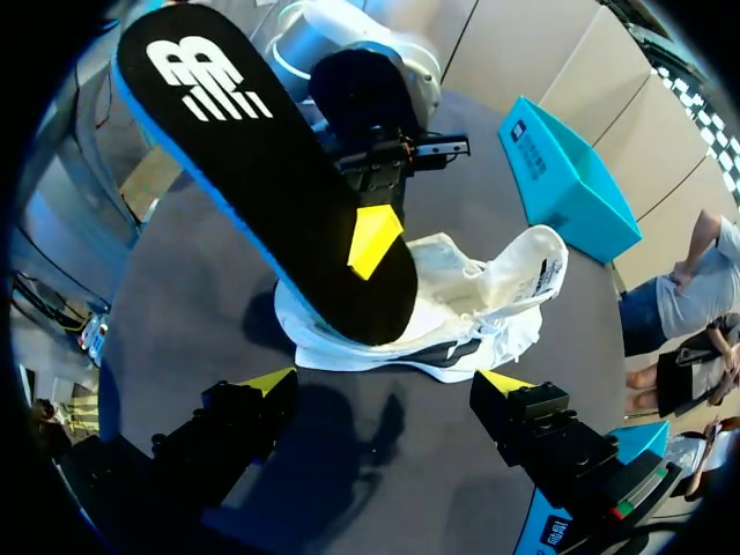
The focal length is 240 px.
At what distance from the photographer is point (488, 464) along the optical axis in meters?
0.218

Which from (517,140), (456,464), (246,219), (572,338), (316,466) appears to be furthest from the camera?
(517,140)

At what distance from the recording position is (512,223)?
38.1cm

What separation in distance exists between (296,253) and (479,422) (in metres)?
0.271

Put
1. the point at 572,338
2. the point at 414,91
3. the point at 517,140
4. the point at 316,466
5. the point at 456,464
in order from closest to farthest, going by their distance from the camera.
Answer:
1. the point at 414,91
2. the point at 316,466
3. the point at 456,464
4. the point at 572,338
5. the point at 517,140

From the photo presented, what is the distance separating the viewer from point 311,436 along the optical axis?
0.654ft

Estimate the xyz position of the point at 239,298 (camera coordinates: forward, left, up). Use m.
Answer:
(0.235, 0.162, -0.016)

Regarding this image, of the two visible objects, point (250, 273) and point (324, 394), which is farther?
point (250, 273)

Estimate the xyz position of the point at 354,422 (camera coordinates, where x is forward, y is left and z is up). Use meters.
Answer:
(0.215, 0.032, -0.138)

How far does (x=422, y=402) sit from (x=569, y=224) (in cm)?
40.9

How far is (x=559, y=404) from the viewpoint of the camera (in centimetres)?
5.8

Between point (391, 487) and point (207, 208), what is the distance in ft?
1.380

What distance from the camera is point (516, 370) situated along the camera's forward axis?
0.898 ft

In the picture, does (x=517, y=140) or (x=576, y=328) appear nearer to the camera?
(x=576, y=328)

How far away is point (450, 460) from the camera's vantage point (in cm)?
21.4

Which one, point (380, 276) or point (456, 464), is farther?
point (456, 464)

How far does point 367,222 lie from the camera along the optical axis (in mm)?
128

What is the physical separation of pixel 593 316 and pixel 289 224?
0.532 meters

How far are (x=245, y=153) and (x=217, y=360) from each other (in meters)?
0.231

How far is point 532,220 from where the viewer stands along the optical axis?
386 millimetres

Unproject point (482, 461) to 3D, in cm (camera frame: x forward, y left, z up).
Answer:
(21.8, -11.6, -21.3)

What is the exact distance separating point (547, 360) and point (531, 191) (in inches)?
12.39

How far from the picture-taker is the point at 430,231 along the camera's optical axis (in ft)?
1.071
